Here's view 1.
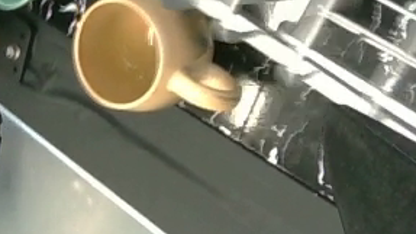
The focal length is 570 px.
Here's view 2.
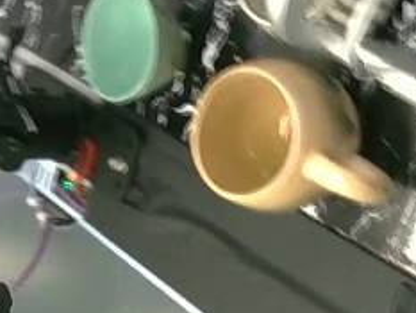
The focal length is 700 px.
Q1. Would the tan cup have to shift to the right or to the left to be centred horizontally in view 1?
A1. right

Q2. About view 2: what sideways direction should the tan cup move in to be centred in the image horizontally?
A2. left

